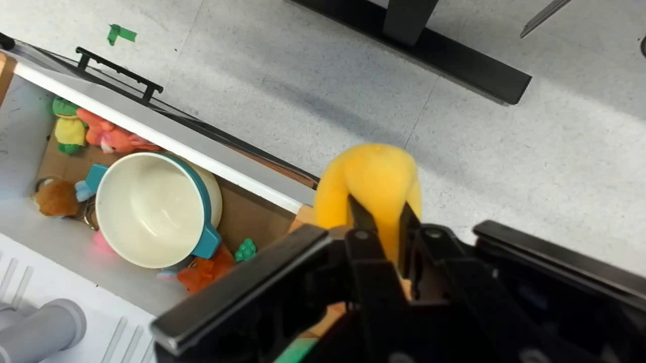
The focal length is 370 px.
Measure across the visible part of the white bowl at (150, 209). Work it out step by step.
Physical span ≈ 13.3 cm
Edges: (95, 210), (222, 210)
Span in pixels = 222 - 95 = 127 px
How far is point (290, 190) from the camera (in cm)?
39.3
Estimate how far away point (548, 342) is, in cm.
7.6
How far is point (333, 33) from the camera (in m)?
0.915
